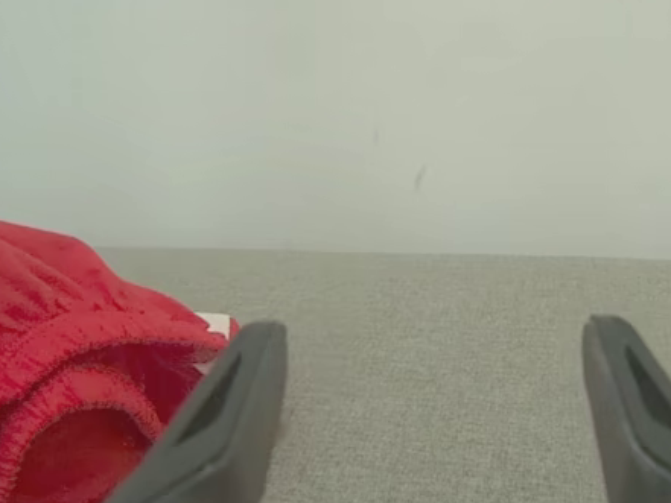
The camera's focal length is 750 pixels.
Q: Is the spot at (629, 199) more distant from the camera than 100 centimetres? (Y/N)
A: N
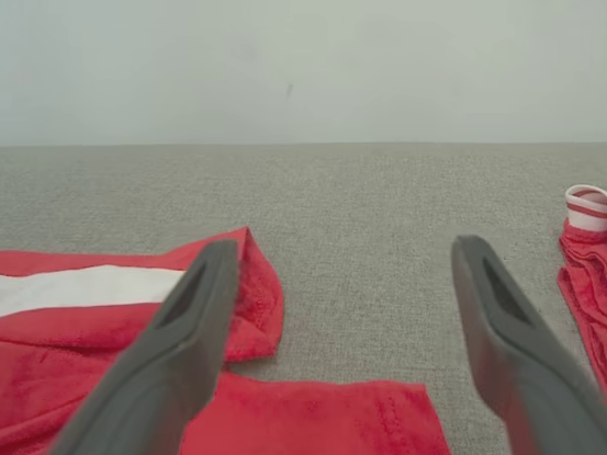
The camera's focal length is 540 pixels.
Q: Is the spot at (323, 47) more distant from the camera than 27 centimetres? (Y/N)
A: Y
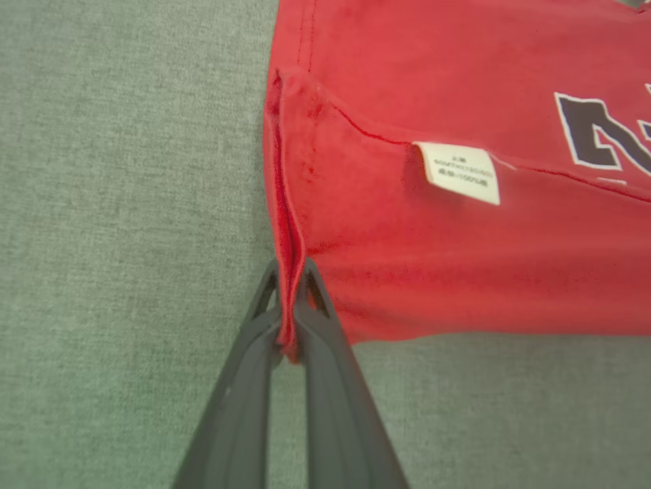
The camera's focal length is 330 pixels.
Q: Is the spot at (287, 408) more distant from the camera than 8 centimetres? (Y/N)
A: Y
